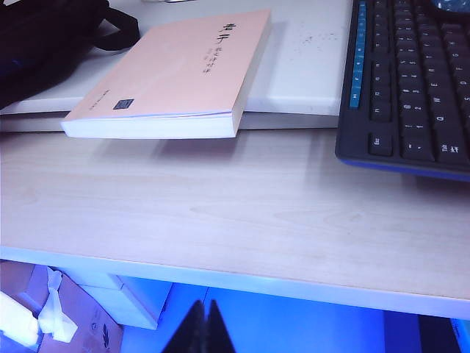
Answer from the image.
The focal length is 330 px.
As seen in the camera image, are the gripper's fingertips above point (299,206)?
no
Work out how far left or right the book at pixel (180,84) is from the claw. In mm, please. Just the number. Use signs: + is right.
-49
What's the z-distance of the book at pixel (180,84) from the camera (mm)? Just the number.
301
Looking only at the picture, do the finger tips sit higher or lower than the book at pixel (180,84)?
lower
